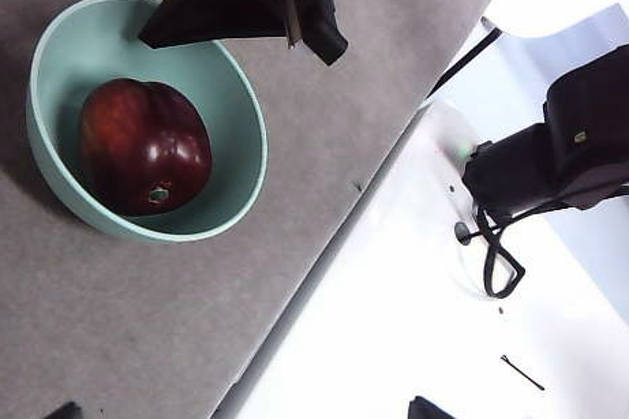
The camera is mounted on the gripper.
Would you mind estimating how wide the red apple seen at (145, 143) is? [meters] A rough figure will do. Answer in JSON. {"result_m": 0.06}
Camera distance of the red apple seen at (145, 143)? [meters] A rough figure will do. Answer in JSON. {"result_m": 0.28}
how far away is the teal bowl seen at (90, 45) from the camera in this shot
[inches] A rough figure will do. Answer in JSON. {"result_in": 12}
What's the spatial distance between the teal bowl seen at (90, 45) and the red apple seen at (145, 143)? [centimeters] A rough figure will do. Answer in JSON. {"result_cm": 6}
